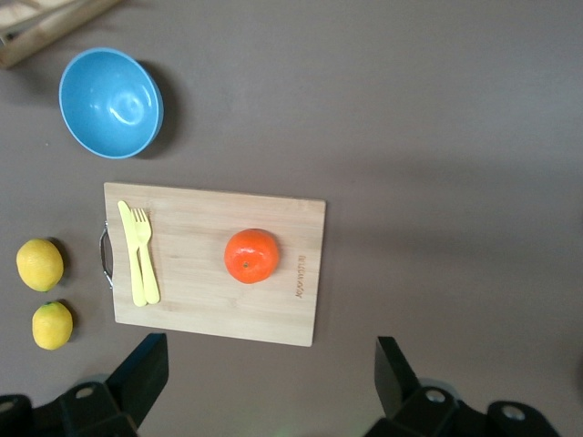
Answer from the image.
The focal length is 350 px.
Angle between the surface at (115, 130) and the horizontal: 25°
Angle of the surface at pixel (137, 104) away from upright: 83°
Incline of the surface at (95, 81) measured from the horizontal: 41°
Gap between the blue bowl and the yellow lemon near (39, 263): 18 cm
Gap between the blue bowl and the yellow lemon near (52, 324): 28 cm
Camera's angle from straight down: 16°
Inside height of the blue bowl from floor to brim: 4 cm
